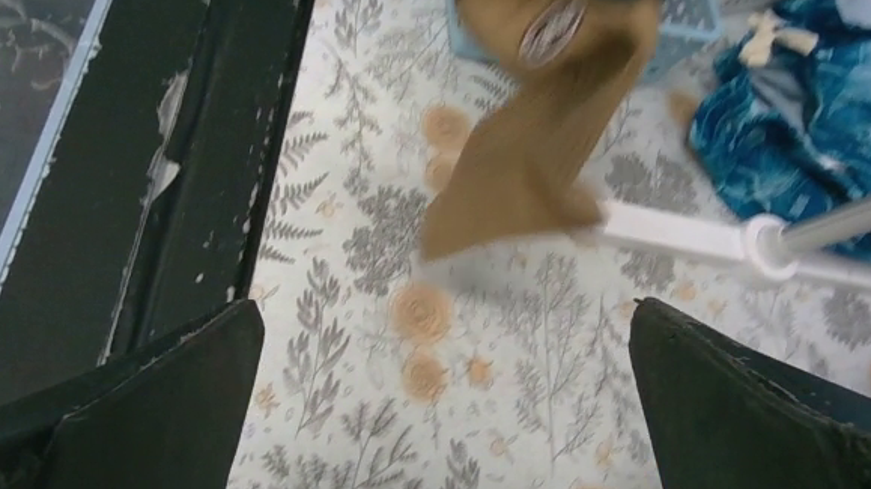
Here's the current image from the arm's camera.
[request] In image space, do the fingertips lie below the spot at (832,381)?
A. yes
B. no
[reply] B
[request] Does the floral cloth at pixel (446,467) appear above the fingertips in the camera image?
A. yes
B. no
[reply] B
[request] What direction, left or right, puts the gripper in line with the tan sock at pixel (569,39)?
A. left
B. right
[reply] B
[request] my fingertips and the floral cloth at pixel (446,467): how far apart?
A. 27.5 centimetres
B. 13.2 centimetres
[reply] A
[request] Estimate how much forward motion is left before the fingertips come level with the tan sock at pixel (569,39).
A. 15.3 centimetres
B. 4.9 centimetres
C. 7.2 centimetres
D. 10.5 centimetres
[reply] D
